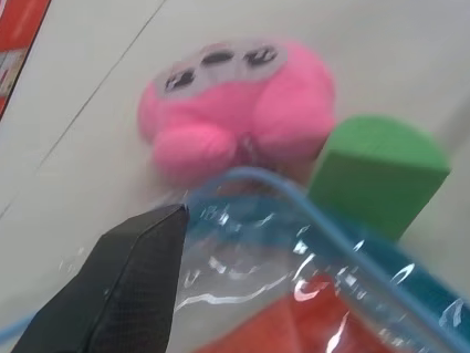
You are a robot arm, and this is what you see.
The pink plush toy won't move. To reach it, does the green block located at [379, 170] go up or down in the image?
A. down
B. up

B.

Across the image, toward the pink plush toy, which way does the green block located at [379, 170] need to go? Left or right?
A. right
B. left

B.

